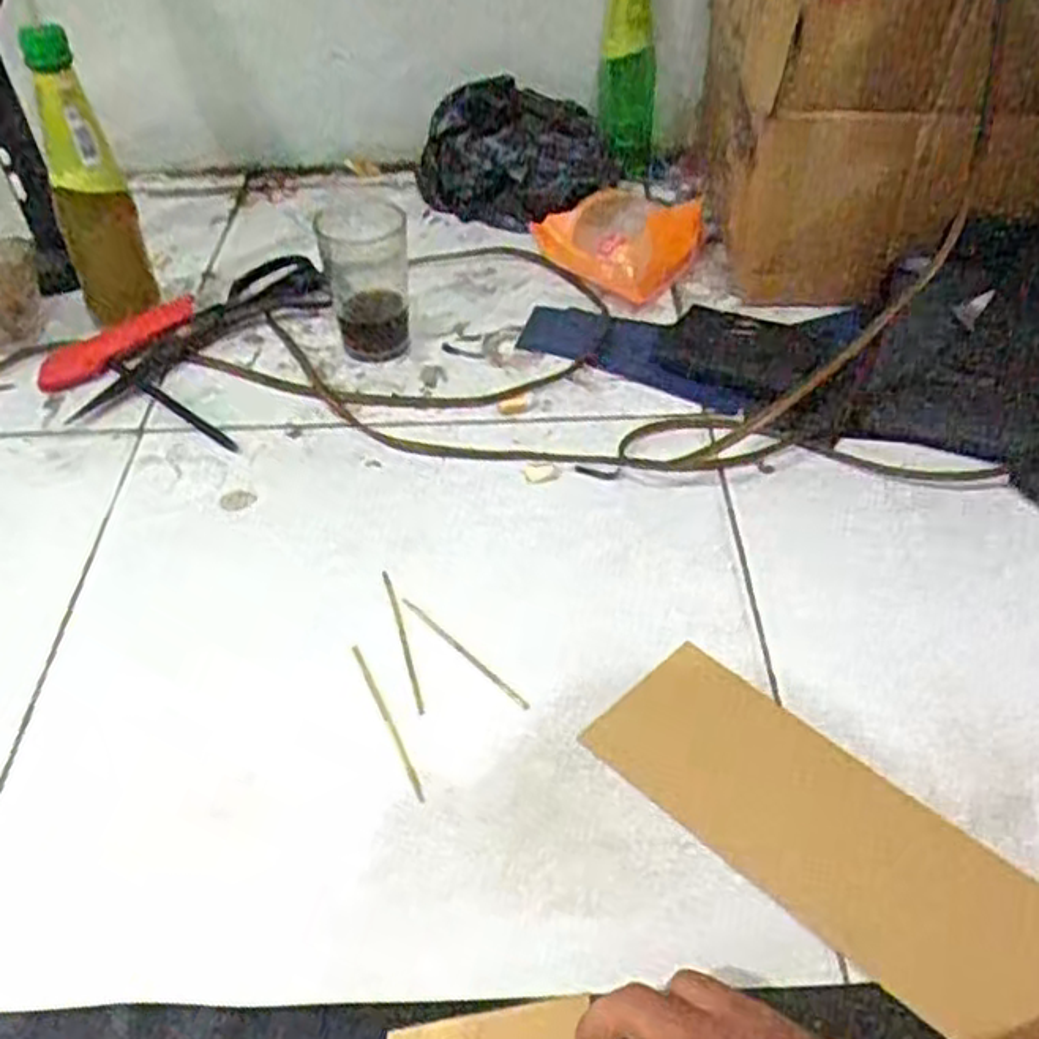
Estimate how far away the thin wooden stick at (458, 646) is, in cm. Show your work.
Endpoints: (402, 599), (529, 708)
True span ≈ 9.4 cm
Span in pixels = √((529 - 402)² + (708 - 599)²) = 167 px
Focal length ≈ 1000 px
Distance from the camera = focal length × true span / span in pixels = 1000 × 9.4 / 167 = 56.3 cm
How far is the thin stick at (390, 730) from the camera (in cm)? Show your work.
Endpoints: (354, 645), (423, 801)
True span ≈ 9.0 cm
Span in pixels = √((423 - 354)² + (801 - 645)²) = 171 px
Distance from the camera = focal length × true span / span in pixels = 1000 × 9.0 / 171 = 52.6 cm
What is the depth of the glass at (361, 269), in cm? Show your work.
Endpoints: (350, 196), (392, 360)
True span ≈ 12.6 cm
Span in pixels = √((392 - 350)² + (360 - 196)²) = 169 px
Distance from the camera = focal length × true span / span in pixels = 1000 × 12.6 / 169 = 74.6 cm
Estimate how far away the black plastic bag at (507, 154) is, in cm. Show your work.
Endpoints: (416, 172), (621, 172)
True span ≈ 18.6 cm
Span in pixels = 621 - 416 = 205 px
Distance from the camera = focal length × true span / span in pixels = 1000 × 18.6 / 205 = 90.7 cm
